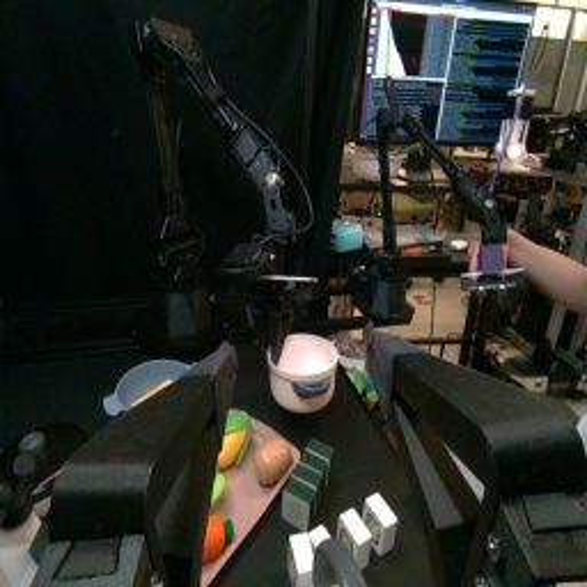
Seen from the camera, pixel x=296, y=368 lies at a depth of 63.3 cm.
The camera is separated from pixel x=143, y=356 by 69.7 cm.
From the lens, pixel x=92, y=569 is about 6.6 cm away.
Given pixel x=267, y=150 and pixel x=122, y=484, the farther one from the lens is pixel x=267, y=150.
Seen from the camera, pixel x=292, y=356 lies at a depth of 64.5 cm.
Measured point to point, pixel x=92, y=569 and pixel x=517, y=487 are 8.3 cm apart.
